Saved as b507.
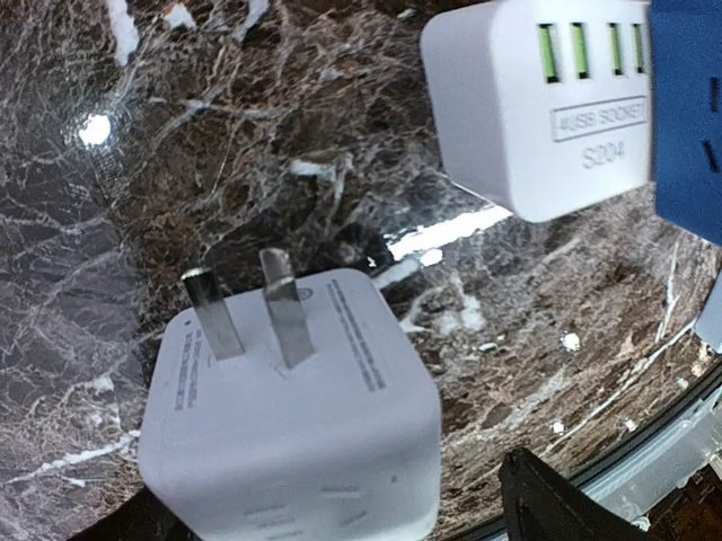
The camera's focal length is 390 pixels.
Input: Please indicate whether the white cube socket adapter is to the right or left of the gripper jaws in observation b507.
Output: right
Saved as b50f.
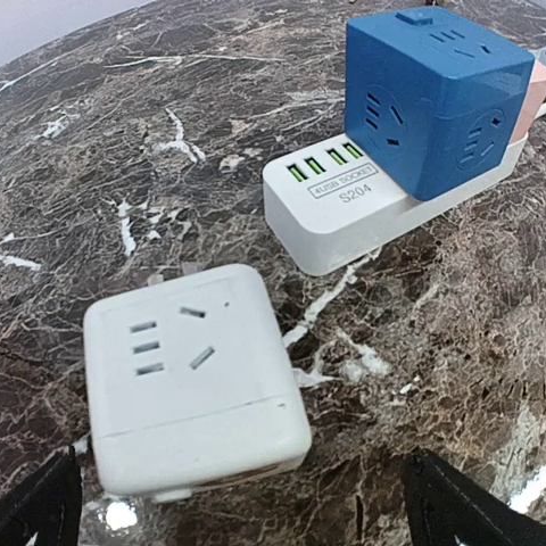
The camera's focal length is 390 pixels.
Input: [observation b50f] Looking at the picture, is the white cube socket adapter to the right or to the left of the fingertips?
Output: left
